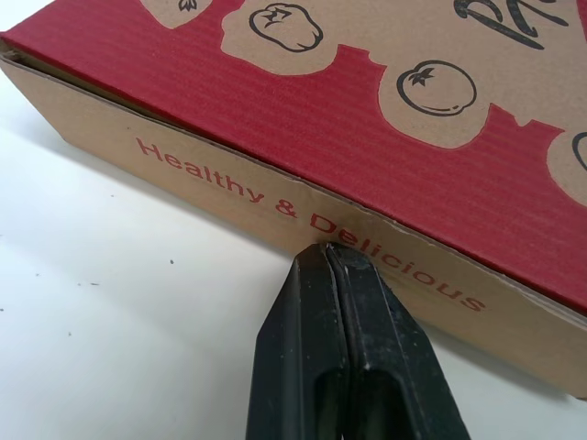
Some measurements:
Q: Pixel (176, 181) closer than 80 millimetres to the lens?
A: No.
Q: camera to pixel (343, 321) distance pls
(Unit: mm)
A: 66 millimetres.
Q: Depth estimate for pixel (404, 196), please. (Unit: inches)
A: 3.1 inches.
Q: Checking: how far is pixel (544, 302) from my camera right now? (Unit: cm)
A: 7.3 centimetres.
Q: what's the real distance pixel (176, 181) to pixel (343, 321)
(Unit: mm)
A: 68 millimetres.
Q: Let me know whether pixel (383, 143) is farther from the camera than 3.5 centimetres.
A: Yes.
